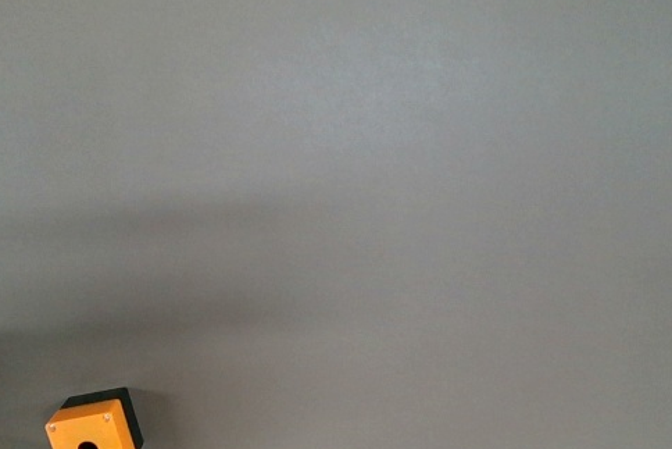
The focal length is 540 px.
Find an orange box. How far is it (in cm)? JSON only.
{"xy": [92, 435], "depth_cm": 56.7}
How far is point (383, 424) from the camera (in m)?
0.654
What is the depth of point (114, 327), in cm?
60.1
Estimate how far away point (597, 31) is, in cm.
54.5
